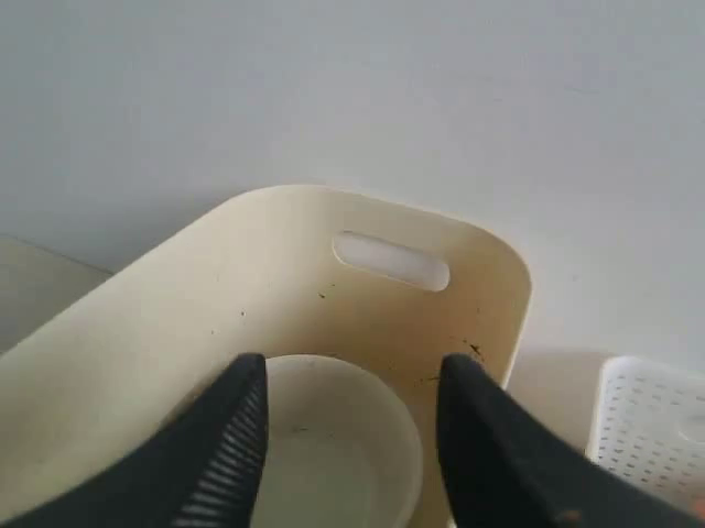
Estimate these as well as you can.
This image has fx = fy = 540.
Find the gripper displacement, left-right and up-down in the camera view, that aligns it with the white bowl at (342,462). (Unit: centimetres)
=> 0.5 centimetres to the left and 16.0 centimetres down in the tool frame.
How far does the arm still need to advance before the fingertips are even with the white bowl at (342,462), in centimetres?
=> Close to 15.5 centimetres.
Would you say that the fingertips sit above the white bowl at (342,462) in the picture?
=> Yes.
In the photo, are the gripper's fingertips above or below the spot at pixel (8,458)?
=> The gripper's fingertips appear above the spot at pixel (8,458) in the photo.
